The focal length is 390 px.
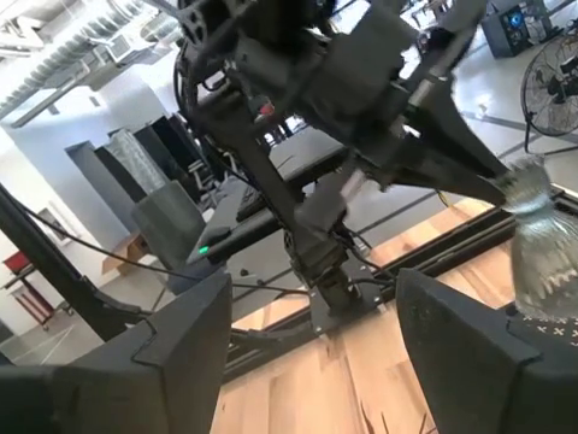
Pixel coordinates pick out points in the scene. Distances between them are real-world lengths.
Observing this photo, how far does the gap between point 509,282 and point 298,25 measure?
46.0cm

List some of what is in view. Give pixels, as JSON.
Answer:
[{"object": "cup", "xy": [560, 261]}]

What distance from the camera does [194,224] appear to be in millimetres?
2758

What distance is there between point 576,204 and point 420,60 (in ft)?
1.433

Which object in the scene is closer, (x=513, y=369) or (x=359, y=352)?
(x=513, y=369)

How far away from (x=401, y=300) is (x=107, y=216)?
5.731m

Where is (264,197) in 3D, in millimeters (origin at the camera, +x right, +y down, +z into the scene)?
(-37, -30, 586)

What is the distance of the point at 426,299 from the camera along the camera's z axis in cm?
8.9

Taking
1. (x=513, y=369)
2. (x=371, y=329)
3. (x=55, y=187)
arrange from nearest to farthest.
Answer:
(x=513, y=369) → (x=371, y=329) → (x=55, y=187)

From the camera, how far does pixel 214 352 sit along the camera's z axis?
83 millimetres

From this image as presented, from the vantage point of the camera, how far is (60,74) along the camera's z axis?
4597 millimetres

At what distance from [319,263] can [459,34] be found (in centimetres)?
41.8

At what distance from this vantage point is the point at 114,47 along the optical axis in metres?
4.755

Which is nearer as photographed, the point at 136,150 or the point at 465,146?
the point at 465,146

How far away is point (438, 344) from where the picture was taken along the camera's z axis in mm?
85

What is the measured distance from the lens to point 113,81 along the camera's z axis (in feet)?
16.486

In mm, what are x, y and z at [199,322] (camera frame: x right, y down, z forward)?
(-17, 20, 72)

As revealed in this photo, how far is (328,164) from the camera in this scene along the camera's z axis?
3.585ft
